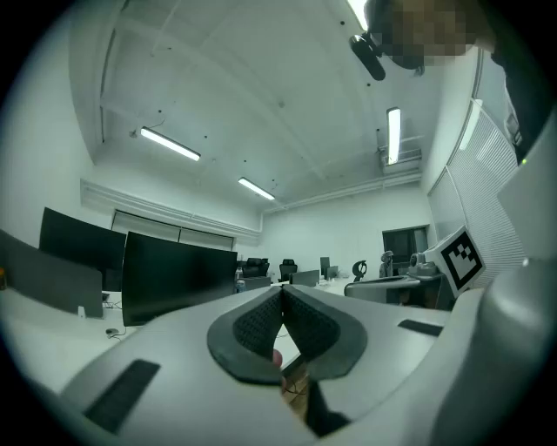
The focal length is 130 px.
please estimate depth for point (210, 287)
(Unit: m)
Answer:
0.631
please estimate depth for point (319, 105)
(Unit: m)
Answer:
1.790
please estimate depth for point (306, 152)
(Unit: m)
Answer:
2.769
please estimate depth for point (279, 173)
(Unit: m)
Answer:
3.540
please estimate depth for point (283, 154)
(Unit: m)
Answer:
2.916
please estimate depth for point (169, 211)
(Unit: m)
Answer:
2.585
